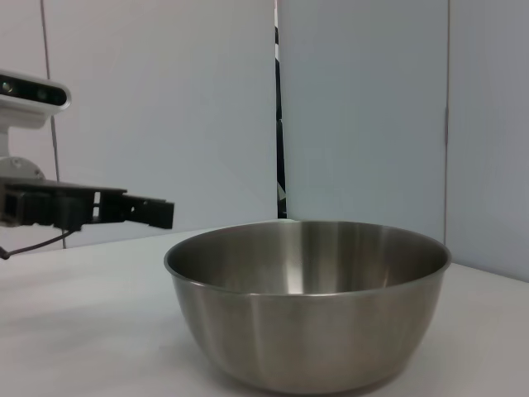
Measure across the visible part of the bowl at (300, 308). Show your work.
True size ≈ 17.7 cm
Edges: (181, 307), (434, 307)
Size in the image = 434 - 181 = 253 px
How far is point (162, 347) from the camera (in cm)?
44.4
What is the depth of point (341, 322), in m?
0.309
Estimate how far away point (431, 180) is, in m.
0.687
